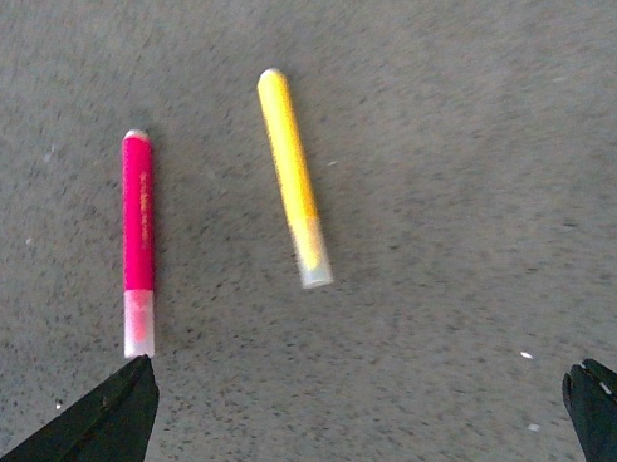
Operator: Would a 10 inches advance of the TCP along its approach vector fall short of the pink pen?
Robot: no
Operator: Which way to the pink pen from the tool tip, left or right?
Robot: left
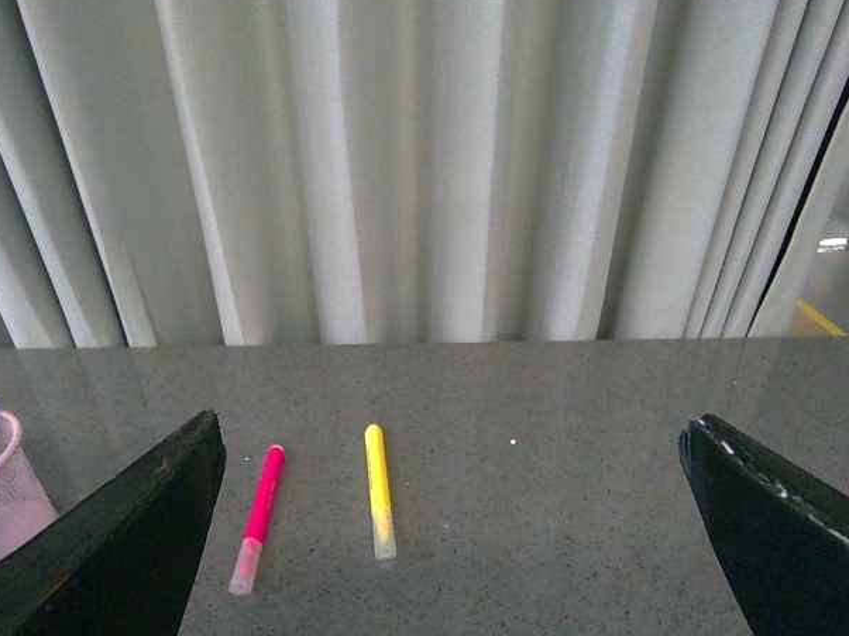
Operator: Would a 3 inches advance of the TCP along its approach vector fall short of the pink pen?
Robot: yes
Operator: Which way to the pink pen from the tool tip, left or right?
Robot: left
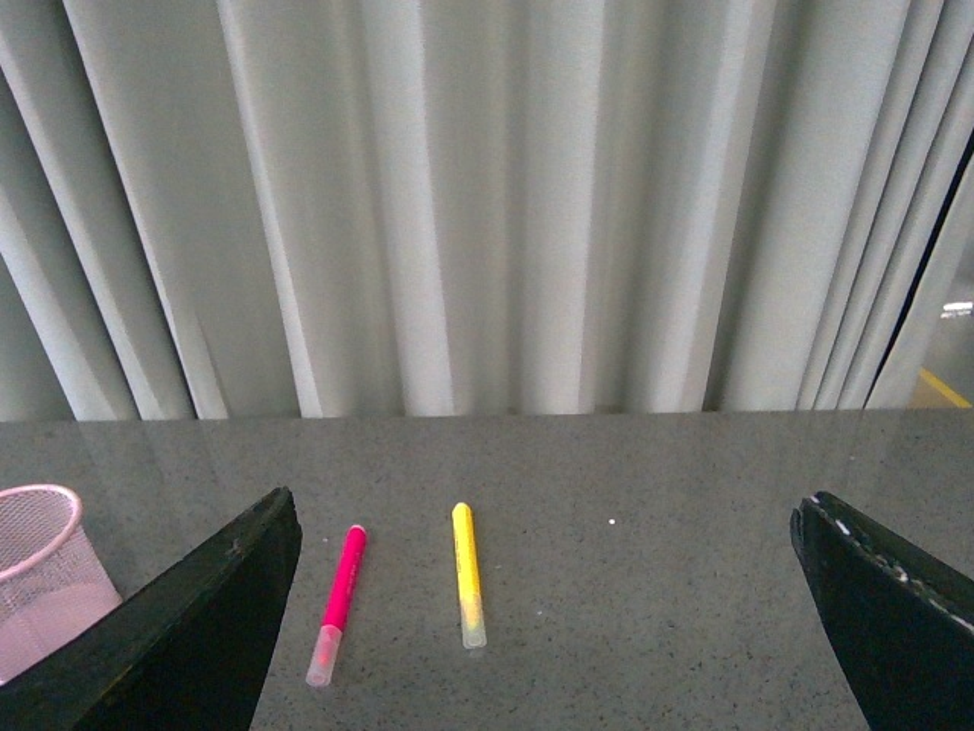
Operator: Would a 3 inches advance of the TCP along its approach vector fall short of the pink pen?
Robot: yes
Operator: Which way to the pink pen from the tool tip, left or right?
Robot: left
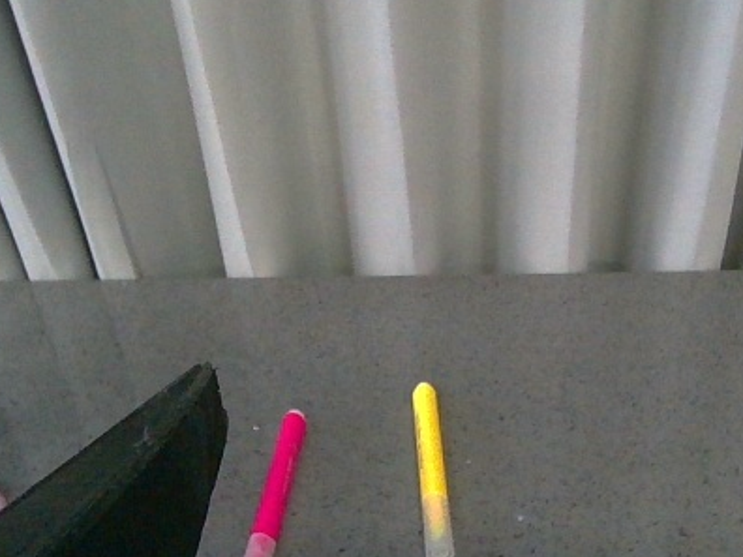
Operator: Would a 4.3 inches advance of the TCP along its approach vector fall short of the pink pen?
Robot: yes
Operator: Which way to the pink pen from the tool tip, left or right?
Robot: left
